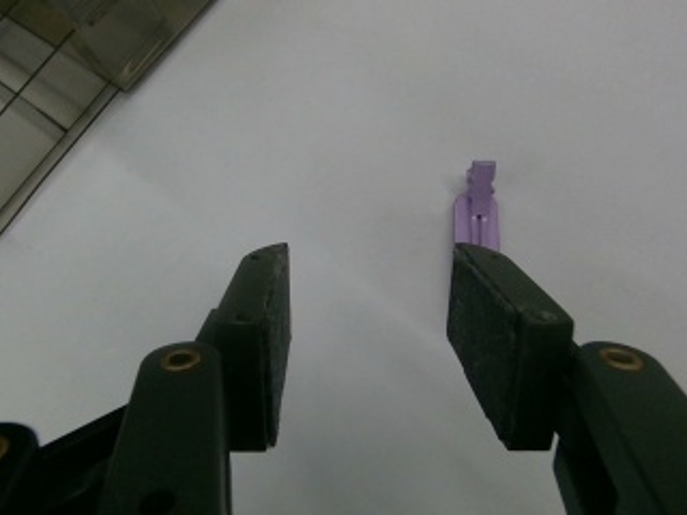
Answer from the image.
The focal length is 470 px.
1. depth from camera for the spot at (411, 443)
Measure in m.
0.151 m
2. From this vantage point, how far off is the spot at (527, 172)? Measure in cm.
17.4 cm
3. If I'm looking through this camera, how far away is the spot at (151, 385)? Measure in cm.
6.4 cm
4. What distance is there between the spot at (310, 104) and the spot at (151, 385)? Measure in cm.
14.9 cm
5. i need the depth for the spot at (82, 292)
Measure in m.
0.173 m
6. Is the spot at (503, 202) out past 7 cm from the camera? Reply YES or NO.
YES
